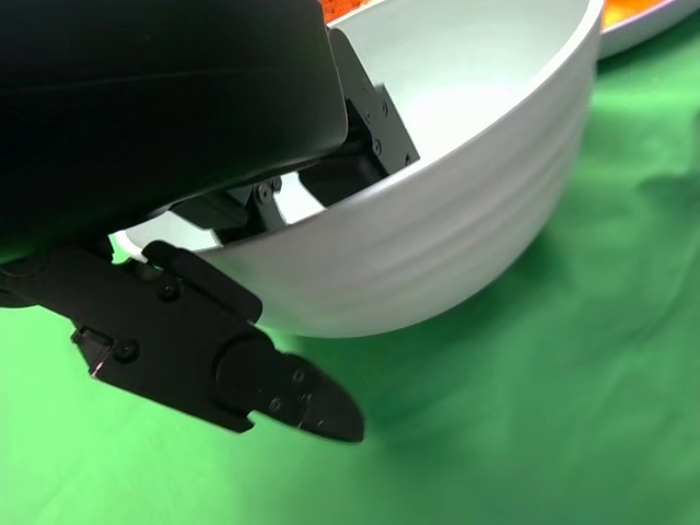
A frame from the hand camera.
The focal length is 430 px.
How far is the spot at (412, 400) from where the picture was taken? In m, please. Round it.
0.17 meters.

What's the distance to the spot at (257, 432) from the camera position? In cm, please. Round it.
20 centimeters.

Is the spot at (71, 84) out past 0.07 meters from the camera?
No.

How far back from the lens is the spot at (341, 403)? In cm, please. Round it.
10 centimeters.

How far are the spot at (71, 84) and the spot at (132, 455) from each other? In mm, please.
232 millimeters.

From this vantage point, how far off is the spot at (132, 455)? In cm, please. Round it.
22 centimeters.

